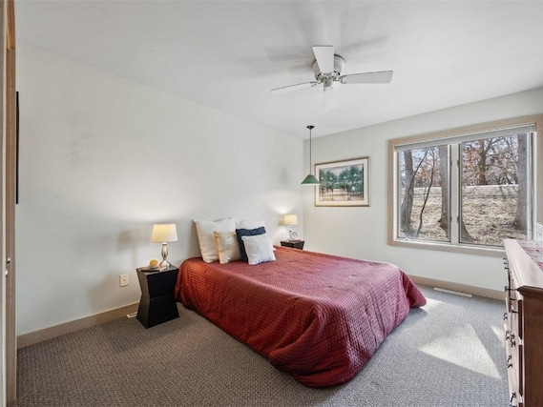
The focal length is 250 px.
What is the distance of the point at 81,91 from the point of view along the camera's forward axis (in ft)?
8.46

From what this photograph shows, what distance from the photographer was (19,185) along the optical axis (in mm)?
2246

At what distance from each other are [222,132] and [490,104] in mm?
3608

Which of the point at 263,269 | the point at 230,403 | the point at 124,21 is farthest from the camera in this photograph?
the point at 263,269

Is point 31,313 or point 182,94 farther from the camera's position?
point 182,94

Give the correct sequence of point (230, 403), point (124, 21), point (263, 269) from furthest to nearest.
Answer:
1. point (263, 269)
2. point (124, 21)
3. point (230, 403)

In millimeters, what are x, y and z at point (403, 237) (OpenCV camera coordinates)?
(2143, 558, 4036)

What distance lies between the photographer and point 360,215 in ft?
14.5

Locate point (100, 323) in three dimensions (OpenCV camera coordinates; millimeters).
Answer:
(-1746, 1233, 2654)

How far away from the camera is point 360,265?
2835 mm

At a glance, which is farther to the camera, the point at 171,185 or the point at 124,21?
the point at 171,185

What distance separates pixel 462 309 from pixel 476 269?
748 mm

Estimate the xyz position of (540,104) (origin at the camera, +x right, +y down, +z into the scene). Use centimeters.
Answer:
(314, -116, 285)

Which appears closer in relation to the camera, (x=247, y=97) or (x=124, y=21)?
(x=124, y=21)

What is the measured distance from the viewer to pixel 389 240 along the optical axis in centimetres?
404

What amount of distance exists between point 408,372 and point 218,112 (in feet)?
12.0

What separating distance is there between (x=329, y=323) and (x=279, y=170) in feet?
10.8

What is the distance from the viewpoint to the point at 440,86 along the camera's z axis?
2.86m

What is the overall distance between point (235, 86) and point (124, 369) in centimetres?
289

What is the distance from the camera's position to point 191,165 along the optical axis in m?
3.43

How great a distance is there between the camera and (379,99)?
3246 mm

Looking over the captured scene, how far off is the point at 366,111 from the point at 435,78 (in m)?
1.04

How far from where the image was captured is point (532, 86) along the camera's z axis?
111 inches
